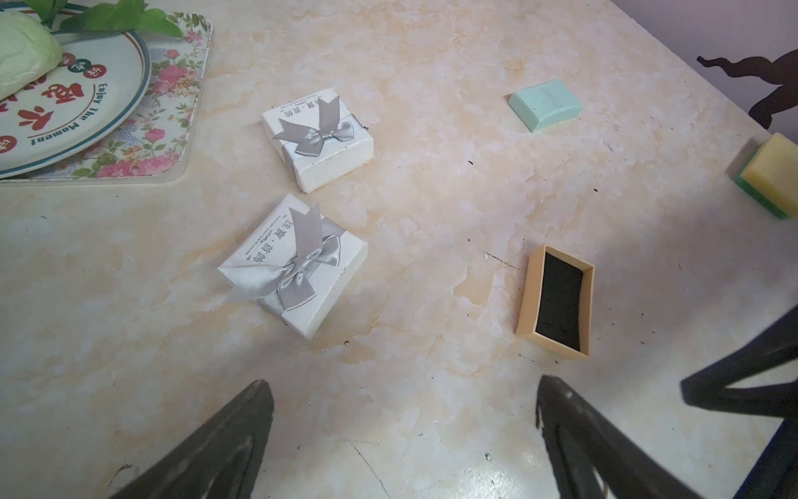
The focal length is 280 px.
If I poke the floral tray near (190, 107) on its left side, will it slide toward the centre of the photo? Format: JSON Answer: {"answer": "yes"}
Mirror this picture across its vertical midline: is the mint-green flat block near (545, 104) now left or right of centre? Format: JSON Answer: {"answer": "left"}
